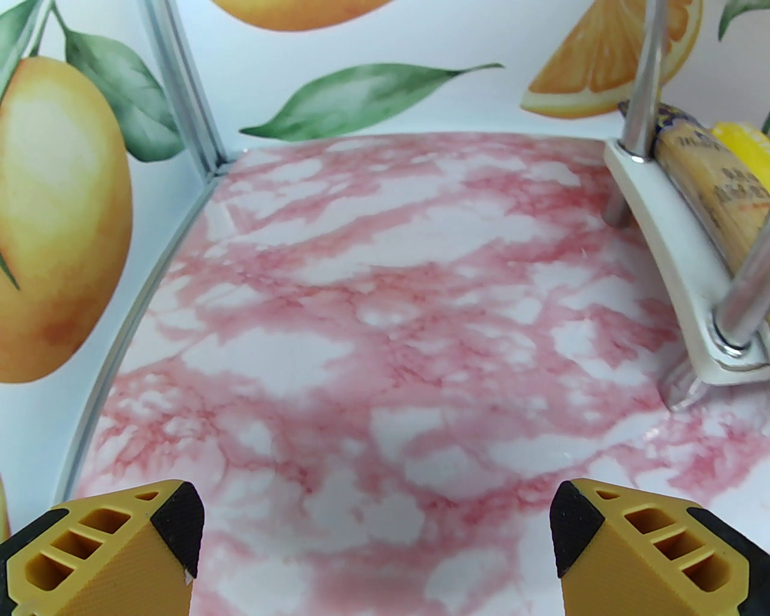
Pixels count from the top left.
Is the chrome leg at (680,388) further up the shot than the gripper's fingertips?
Yes.
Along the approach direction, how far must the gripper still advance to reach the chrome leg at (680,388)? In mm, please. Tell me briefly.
Looking down the gripper's axis, the fingertips are behind the chrome leg at (680,388) by 60mm.
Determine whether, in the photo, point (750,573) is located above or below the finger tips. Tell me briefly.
In the photo, point (750,573) is below the finger tips.
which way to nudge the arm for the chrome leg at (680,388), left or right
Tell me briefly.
To line up with the chrome leg at (680,388), the gripper must shift right.
